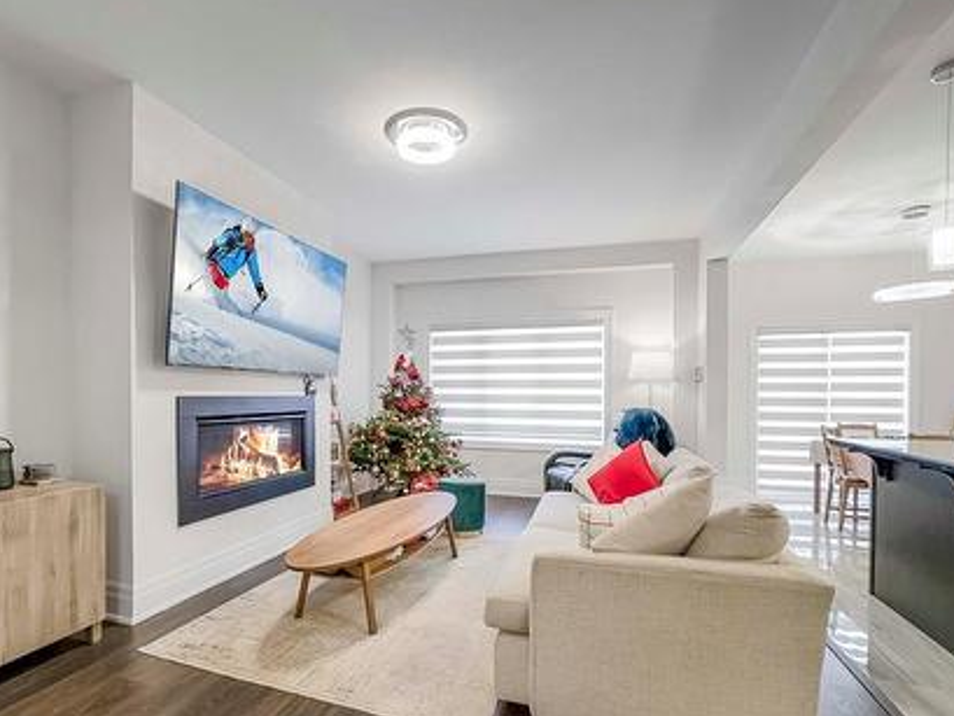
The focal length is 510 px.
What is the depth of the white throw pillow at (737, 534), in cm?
167.1
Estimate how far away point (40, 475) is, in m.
2.382
